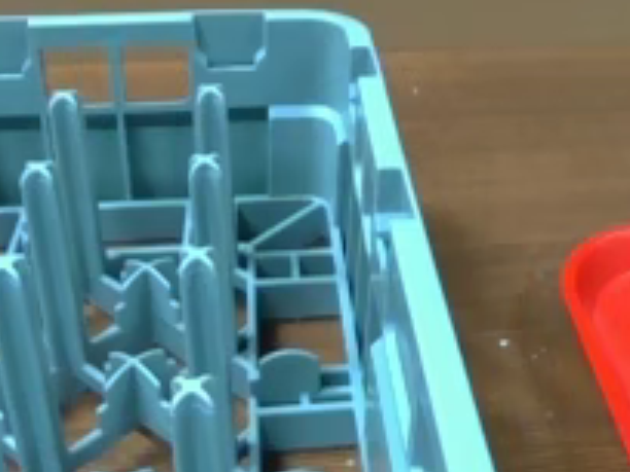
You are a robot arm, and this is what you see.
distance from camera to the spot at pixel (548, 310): 40.2 cm
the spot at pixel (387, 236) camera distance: 25.1 cm
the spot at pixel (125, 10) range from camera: 59.3 cm
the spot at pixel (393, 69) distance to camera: 59.4 cm
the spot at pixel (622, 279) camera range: 41.5 cm
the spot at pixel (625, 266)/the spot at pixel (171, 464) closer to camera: The spot at pixel (171, 464)
